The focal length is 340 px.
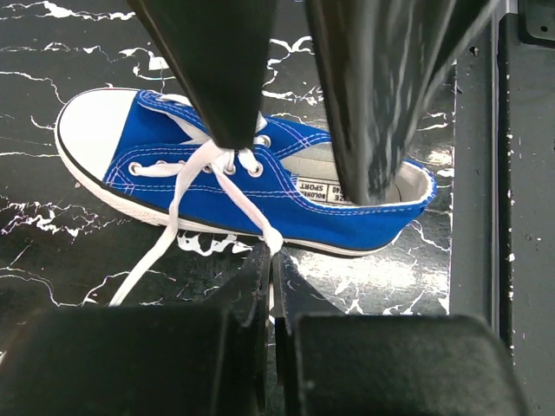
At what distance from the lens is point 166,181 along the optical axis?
224 mm

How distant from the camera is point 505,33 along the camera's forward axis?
300 mm

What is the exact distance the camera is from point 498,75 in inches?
11.70

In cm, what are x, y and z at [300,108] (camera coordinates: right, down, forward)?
(1.8, -8.4, 27.8)

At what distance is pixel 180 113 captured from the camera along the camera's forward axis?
0.684ft

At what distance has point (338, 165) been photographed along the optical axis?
0.232 ft

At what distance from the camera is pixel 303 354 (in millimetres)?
35

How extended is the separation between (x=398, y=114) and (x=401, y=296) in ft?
0.673

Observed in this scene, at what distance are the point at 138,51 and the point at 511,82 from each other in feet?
1.055

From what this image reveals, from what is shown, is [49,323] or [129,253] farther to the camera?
[129,253]

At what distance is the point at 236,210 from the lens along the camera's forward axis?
221mm

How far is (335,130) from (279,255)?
7.2 cm

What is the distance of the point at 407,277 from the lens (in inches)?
9.67

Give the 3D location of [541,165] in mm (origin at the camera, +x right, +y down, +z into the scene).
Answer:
(209, -36, 266)

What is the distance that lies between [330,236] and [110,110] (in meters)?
0.171

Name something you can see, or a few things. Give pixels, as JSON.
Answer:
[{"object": "white lace", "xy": [270, 236]}]

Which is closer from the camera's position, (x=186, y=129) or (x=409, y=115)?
(x=409, y=115)

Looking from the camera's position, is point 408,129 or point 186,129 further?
point 186,129
